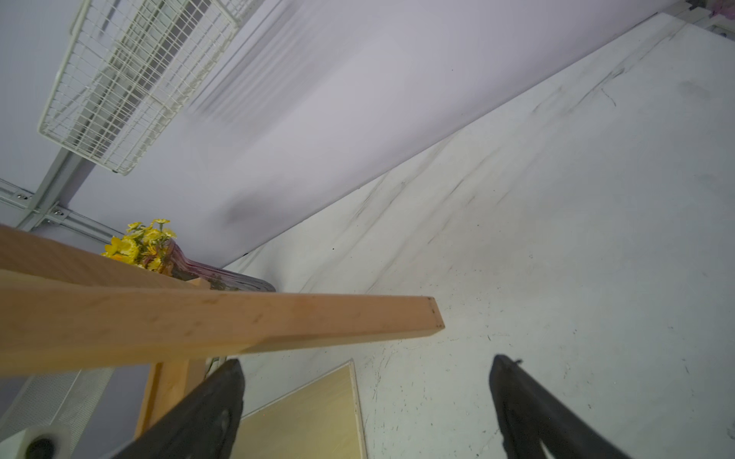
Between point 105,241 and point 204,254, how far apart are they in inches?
9.09

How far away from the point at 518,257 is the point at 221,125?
0.520 m

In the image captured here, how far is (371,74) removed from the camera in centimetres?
41.5

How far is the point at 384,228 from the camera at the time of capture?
1.473 ft

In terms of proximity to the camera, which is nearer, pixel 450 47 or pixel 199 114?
pixel 450 47

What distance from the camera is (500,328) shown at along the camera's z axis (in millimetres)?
275

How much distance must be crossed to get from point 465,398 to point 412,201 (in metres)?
0.270

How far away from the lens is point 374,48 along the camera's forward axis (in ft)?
1.275

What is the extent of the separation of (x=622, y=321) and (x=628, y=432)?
3.06 inches

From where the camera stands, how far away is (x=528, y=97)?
0.399 meters

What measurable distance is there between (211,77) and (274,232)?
37.7 centimetres

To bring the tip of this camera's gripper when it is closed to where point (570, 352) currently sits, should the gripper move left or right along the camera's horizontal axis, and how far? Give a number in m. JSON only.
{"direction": "right", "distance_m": 0.188}

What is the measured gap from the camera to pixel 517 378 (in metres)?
0.079

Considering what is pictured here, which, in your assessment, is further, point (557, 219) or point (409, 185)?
point (409, 185)

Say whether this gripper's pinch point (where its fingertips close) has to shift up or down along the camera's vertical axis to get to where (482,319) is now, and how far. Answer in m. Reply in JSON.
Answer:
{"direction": "down", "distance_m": 0.049}

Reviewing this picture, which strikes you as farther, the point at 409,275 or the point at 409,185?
the point at 409,185

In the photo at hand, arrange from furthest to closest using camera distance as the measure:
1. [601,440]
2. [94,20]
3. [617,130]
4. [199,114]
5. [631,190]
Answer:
[199,114] > [94,20] > [617,130] > [631,190] > [601,440]

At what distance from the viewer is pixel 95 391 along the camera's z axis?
0.491 meters

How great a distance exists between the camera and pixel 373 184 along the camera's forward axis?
0.526 meters

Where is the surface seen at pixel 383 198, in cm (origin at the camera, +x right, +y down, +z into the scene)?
(3.9, -4.5, 48.9)

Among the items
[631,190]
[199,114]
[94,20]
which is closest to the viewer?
[631,190]

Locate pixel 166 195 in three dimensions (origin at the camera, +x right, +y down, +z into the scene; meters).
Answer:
(-0.461, -0.062, 0.605)

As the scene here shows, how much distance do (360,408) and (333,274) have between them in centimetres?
20.2

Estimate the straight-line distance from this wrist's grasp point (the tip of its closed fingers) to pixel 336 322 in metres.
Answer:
0.026

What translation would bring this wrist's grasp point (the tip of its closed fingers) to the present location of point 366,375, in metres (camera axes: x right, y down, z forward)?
(0.005, 0.135, 0.244)

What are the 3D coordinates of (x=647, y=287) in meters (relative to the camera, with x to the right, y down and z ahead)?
(0.248, 0.052, 0.224)

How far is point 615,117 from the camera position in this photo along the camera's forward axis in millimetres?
309
